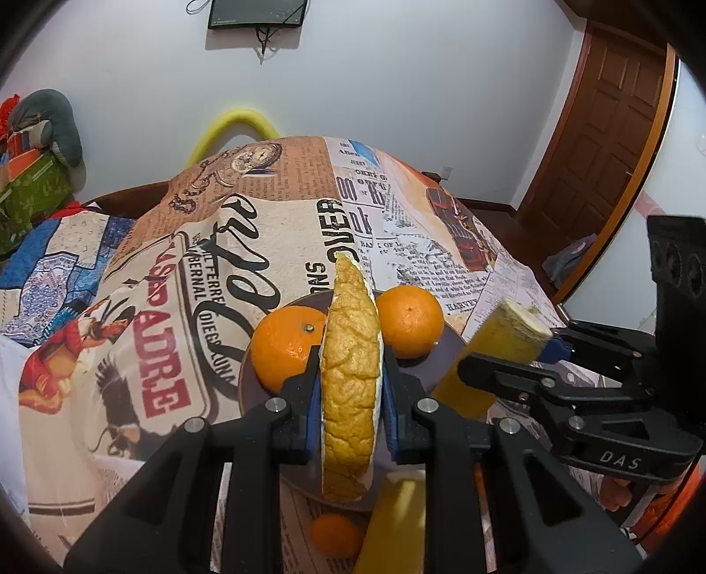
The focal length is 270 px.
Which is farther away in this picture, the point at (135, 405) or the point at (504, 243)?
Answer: The point at (504, 243)
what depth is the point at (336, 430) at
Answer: About 81 mm
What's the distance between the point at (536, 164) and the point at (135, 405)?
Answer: About 2470 mm
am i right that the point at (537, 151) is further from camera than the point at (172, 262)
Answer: Yes
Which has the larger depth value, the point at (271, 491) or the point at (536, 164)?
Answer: The point at (536, 164)
